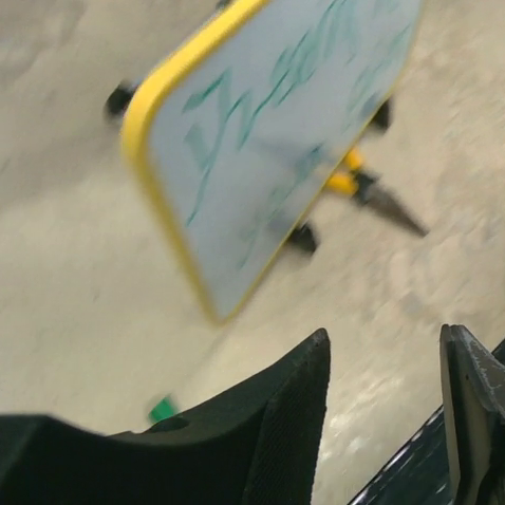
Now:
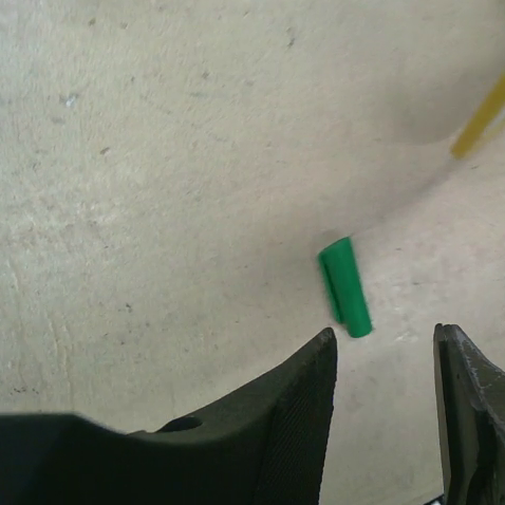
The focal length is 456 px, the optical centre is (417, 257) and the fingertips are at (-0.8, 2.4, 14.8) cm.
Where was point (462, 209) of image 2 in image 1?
[244, 353]
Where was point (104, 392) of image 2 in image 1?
out of view
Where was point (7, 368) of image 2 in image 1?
out of view
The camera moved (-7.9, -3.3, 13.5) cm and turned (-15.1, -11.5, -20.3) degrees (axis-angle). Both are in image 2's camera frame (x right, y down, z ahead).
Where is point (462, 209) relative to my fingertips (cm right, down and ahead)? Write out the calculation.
Same point in image 1: (244, 353)
Lens distortion: small
With the camera's turn undone = (244, 353) rotated by (15.1, 11.5, 20.3) degrees = (341, 185)
Disparity in x = 341 - 462 = -121 px
Pixels from centre = 341 - 417 = -76 px
Depth = (focal length * move right - pixels from centre * move ahead) / disparity = (456 * (-7.9) - (-76) * 13.5) / (-121) = (-3602.4 - (-1026)) / (-121) = -2576.4 / (-121) = 21.3 cm
Right of the camera = (x - centre x) * depth / focal length = (462 - 417) * 21.3 / 456 = 2.1 cm
Down from the camera = (y - centre y) * depth / focal length = (209 - 257) * 21.3 / 456 = -2.2 cm
Offset = (right, down, depth) - fingertips = (2.1, -2.2, 21.3) - (-0.8, 2.4, 14.8) = (2.9, -4.6, 6.5) cm
Between the fingers? no
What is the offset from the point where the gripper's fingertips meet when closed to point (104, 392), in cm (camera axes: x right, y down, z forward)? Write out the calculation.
Same point in image 1: out of view, so can't triangulate
Depth ~ 16.7 cm
Right of the camera = (x - centre x) * depth / focal length = (104 - 417) * 16.7 / 456 = -11.5 cm
Down from the camera = (y - centre y) * depth / focal length = (392 - 257) * 16.7 / 456 = 4.9 cm
Offset = (right, down, depth) - fingertips = (-11.5, 4.9, 16.7) - (-0.8, 2.4, 14.8) = (-10.7, 2.5, 1.9) cm
Between the fingers? no
